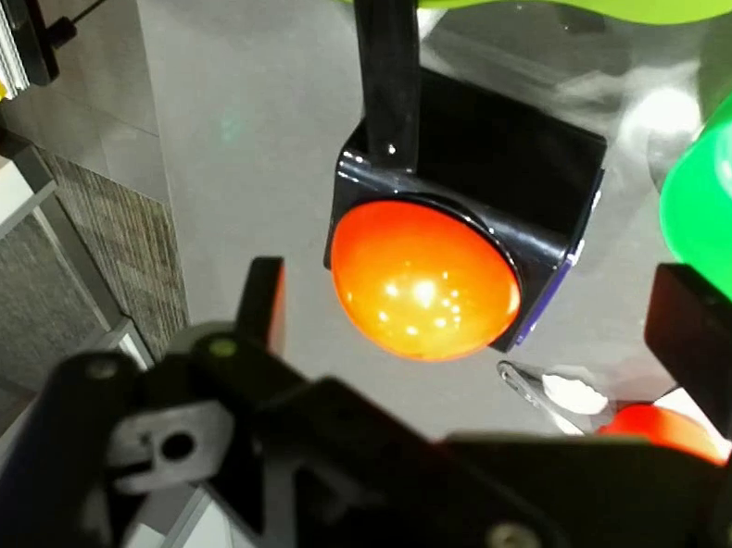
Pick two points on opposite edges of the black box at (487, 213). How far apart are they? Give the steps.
Physical size ≈ 10.8 cm
Edge pixels: (345, 144), (577, 257)
Apparent size = sqrt((577 - 345)^2 + (257 - 144)^2) = 258 px
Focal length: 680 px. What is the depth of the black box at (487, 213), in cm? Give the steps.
Distance from the camera = focal length * physical size / apparent size = 680 * 10.8 / 258 = 28.5 cm
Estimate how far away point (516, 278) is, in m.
0.287
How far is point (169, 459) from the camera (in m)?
0.113
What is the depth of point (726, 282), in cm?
29.1
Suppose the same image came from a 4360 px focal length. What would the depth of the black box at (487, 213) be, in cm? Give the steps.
Distance from the camera = focal length * physical size / apparent size = 4360 * 10.8 / 258 = 182.5 cm
